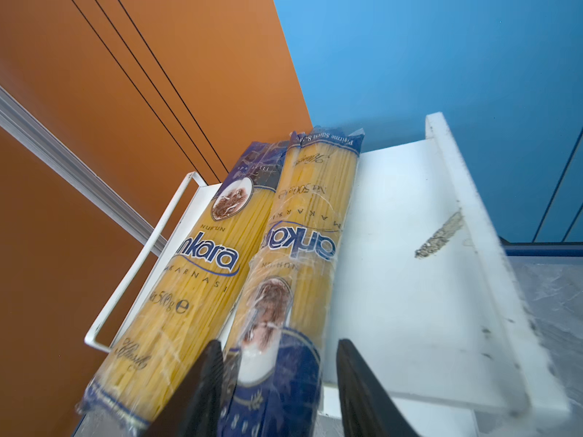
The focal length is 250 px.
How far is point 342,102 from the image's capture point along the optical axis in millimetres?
346

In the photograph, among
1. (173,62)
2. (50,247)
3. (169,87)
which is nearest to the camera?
(173,62)

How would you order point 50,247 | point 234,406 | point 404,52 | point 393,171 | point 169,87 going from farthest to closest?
point 50,247, point 169,87, point 404,52, point 393,171, point 234,406

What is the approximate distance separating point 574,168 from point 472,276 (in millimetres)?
348

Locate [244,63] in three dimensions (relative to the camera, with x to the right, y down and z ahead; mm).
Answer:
(-66, -203, 336)

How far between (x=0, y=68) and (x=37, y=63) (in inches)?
4.18

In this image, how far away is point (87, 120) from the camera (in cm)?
48.9

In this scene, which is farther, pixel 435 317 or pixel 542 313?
pixel 542 313

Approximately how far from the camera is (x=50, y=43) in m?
0.380

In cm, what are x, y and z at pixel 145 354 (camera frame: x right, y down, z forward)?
(-9.5, 8.3, 15.8)

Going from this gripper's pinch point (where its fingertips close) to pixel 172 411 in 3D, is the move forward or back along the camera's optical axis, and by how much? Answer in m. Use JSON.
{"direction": "back", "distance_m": 0.034}

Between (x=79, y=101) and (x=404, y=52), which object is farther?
(x=79, y=101)

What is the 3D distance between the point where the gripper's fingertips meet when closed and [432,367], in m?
0.087

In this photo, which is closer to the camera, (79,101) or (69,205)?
(79,101)

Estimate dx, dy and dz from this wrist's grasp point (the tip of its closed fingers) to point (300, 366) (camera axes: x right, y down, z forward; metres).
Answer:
(0.009, 0.022, 0.032)

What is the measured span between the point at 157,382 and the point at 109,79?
1.534 feet

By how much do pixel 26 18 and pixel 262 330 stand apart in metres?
0.571

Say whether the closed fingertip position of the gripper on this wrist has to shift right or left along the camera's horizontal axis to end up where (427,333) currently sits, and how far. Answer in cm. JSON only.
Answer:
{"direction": "right", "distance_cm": 7.9}

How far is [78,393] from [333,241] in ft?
2.680

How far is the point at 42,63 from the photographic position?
1.349 ft

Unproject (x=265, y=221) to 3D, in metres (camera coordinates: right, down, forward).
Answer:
(-0.024, 0.002, 0.221)

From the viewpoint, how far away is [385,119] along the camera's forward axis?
35.1 cm

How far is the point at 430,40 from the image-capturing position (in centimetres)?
27.4

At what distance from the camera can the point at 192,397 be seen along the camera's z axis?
6.5 cm

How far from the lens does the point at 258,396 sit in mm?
120

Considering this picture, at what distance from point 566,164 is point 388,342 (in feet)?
1.294

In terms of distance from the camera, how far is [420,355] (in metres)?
0.135
